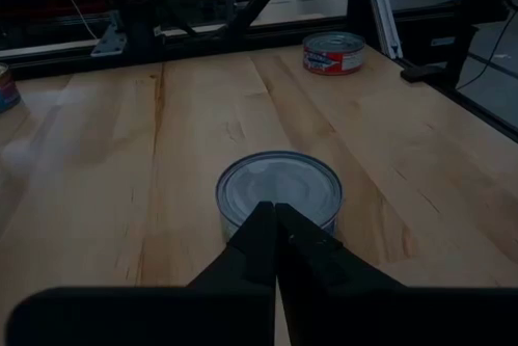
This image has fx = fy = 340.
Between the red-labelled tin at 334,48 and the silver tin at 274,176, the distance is 28.3 cm.
